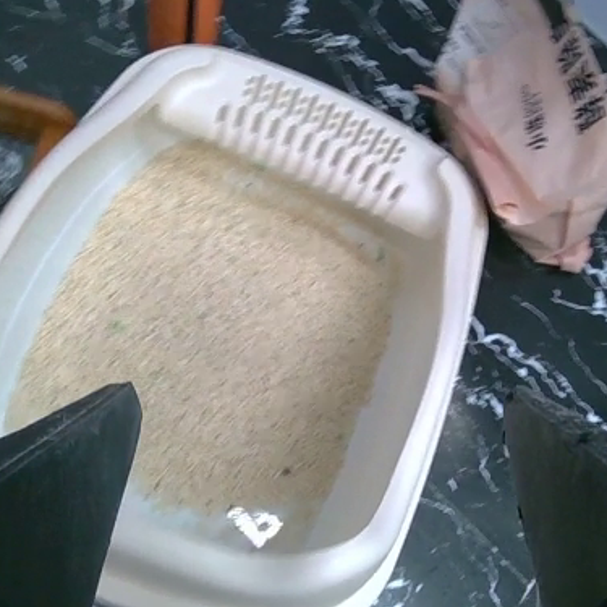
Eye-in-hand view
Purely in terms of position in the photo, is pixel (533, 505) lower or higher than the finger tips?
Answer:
lower
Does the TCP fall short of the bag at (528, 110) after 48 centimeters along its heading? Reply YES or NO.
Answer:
NO
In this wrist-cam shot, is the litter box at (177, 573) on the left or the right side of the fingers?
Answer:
left
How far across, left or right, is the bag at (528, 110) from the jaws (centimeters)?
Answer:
right by 15
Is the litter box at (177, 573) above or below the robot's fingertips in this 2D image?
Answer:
below
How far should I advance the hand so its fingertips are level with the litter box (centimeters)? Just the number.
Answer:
1
